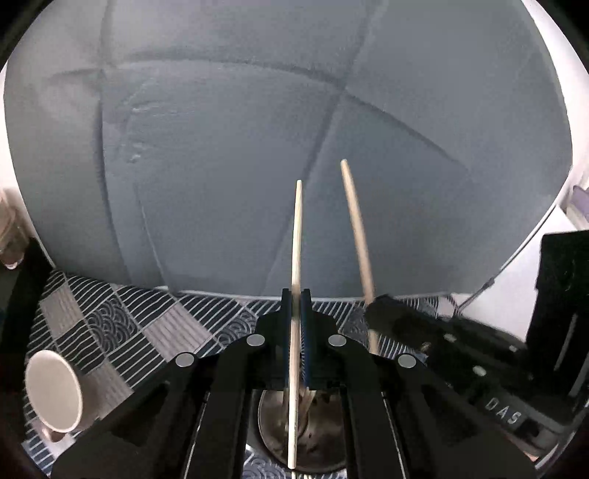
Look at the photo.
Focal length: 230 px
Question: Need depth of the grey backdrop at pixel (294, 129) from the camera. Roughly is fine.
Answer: 17 centimetres

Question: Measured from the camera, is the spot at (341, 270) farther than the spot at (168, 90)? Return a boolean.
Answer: true

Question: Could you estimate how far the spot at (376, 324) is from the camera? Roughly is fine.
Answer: 11 centimetres

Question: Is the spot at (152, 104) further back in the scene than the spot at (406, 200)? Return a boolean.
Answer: false

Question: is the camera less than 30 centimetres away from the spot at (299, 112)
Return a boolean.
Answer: true

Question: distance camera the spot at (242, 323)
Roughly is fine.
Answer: 32 centimetres

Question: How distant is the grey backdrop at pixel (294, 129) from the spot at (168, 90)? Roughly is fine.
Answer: 11 centimetres

